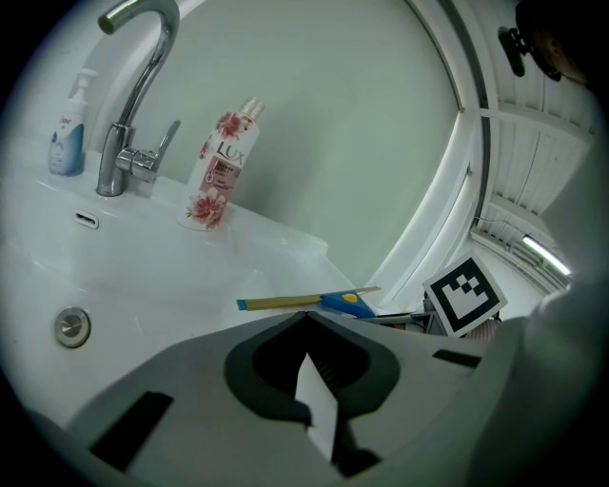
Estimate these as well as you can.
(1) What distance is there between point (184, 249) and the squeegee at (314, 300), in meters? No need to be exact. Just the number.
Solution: 0.20
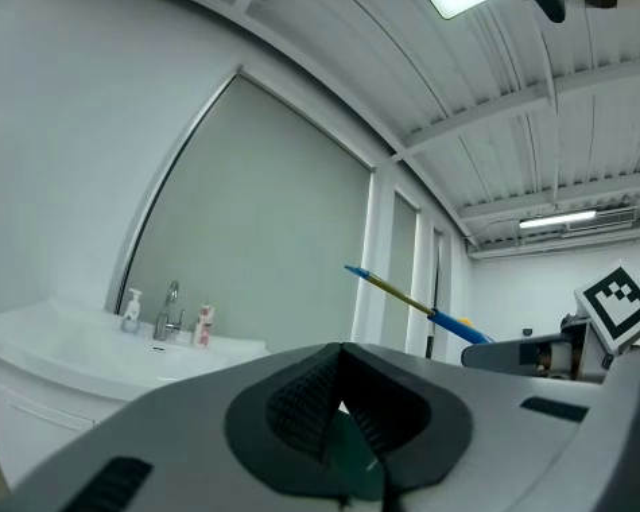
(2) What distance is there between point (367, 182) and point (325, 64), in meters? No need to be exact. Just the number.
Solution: 1.14
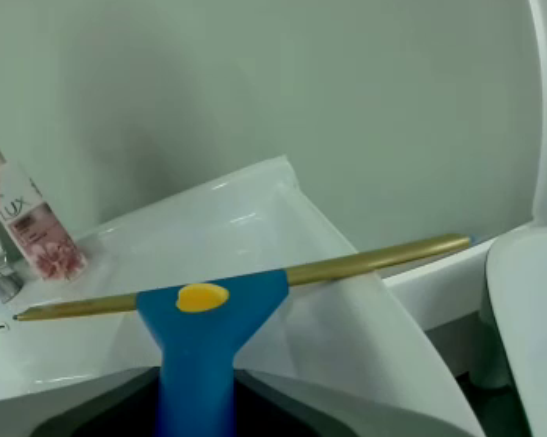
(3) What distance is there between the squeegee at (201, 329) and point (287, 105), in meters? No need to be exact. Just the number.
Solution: 0.39
